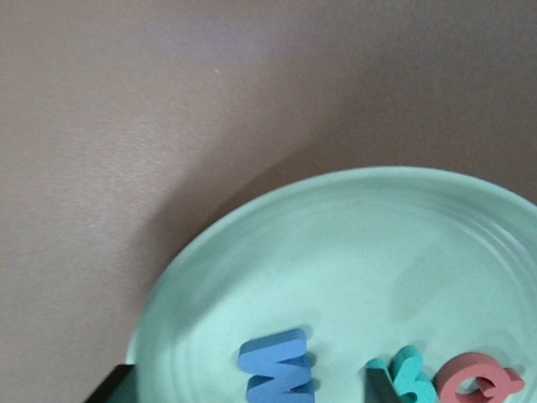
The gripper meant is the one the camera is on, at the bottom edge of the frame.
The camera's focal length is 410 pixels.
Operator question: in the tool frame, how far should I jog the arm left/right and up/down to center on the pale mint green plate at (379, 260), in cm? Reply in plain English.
The sideways and vertical offset from the gripper's axis to the pale mint green plate at (379, 260) is 5.3 cm to the right and 5.1 cm up.
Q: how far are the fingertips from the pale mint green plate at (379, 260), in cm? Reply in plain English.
Measured from the fingertips, the pale mint green plate at (379, 260) is 7.5 cm away.
